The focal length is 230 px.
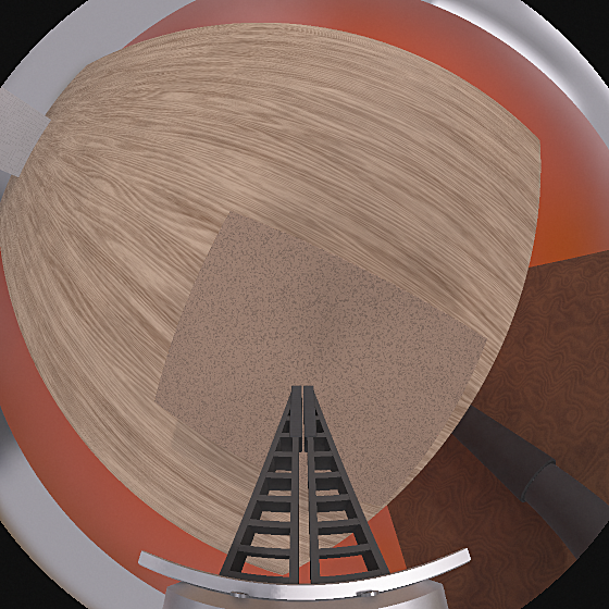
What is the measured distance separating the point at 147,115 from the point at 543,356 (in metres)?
0.946

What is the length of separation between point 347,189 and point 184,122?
249mm

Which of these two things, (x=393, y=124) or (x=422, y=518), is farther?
(x=422, y=518)

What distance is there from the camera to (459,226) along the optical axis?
0.636 ft

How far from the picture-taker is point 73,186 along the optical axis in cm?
23.7

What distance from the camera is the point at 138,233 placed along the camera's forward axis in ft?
0.716

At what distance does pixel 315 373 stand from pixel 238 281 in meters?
0.079

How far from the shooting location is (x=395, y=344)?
142 millimetres

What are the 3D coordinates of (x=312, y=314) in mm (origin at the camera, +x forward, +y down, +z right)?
(146, 7, 5)

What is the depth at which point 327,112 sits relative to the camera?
0.206m

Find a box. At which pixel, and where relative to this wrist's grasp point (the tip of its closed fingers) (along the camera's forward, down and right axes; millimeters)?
(322, 337), offset (22, -29, 12)

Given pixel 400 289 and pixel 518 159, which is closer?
pixel 400 289

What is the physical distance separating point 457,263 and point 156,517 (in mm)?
1958

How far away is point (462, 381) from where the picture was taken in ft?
0.452

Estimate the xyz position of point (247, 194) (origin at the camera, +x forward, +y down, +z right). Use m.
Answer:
(0.209, -0.110, -0.057)

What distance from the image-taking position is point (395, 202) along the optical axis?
0.653 ft

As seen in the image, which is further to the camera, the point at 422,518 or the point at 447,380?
the point at 422,518

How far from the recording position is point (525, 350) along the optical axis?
16.03 inches
